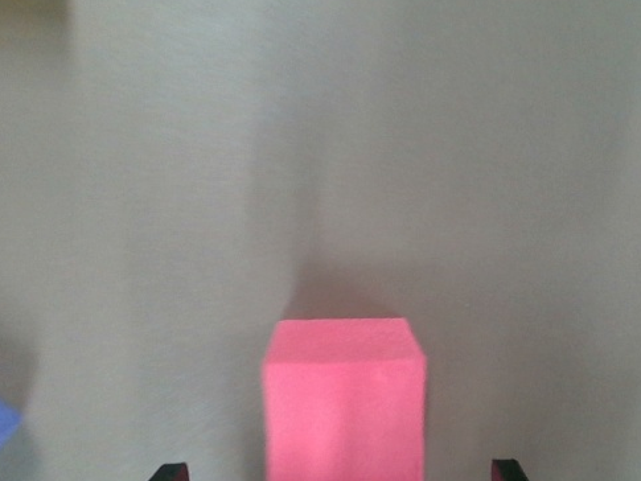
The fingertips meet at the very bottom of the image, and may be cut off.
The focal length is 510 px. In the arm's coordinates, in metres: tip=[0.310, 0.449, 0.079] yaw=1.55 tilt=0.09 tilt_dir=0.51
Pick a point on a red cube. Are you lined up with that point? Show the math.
Red cube: pixel (341, 414)
Spot straight below the gripper: (341, 431)
Error right in the image ~ 0.000 m
Error up in the image ~ 0.007 m
Image right, in the arm's axes = (cos(yaw), sin(yaw)) = (cos(1.55), sin(1.55)) = (0.021, 1.000)
Image up, in the arm's axes = (-sin(yaw), cos(yaw)) = (-1.000, 0.021)
Move = error right * image right + error up * image up = 0.000 * (0.021, 1.000) + 0.007 * (-1.000, 0.021) = (-0.007, 0.000) m
Goal = tip + move = (0.310, 0.449) + (-0.007, 0.000) = (0.303, 0.449) m
Length of the move = sqrt((-0.007)**2 + 0.000**2) = 0.007 m
Lined up (within 0.02 m)? 0.007 < 0.02, so yes
